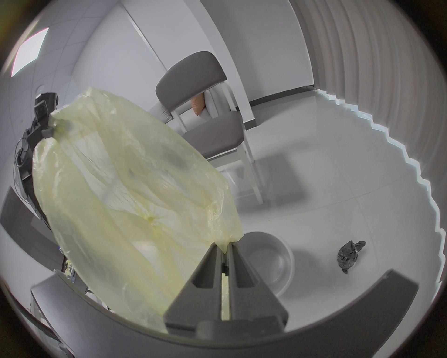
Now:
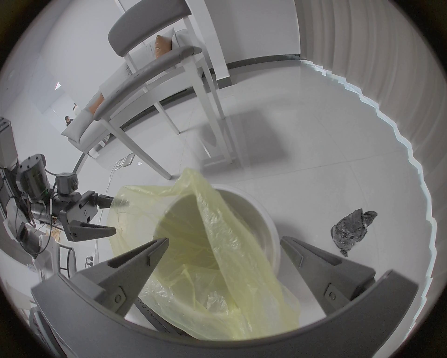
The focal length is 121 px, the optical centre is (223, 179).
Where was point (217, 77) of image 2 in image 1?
[244, 120]
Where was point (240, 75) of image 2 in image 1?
[263, 114]
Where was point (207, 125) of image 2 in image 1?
[241, 167]
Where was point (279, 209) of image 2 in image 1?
[298, 240]
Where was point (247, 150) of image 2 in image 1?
[274, 192]
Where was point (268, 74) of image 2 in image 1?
[287, 111]
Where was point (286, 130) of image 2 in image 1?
[305, 173]
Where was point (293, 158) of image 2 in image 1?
[310, 199]
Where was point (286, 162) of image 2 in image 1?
[304, 202]
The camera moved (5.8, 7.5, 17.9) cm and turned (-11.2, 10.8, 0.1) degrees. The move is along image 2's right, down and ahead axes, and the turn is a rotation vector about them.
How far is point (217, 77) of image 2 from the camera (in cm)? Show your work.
In image 1: (244, 120)
Lens distortion: too large to triangulate
Depth ≈ 93.5 cm
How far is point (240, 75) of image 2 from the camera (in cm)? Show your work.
In image 1: (263, 114)
Lens distortion: too large to triangulate
Depth ≈ 110.0 cm
